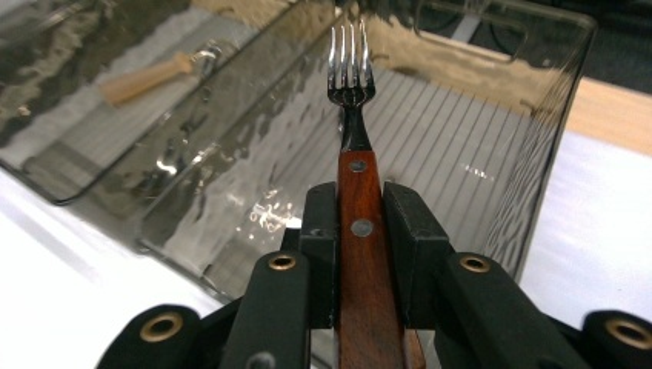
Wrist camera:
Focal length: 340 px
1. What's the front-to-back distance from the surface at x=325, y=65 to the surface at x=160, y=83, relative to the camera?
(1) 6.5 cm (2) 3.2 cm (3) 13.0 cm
(1)
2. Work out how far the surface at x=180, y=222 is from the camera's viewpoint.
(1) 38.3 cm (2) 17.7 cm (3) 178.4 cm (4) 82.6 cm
(2)
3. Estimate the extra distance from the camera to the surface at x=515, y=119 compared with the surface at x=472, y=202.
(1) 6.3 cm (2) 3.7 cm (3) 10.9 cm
(2)
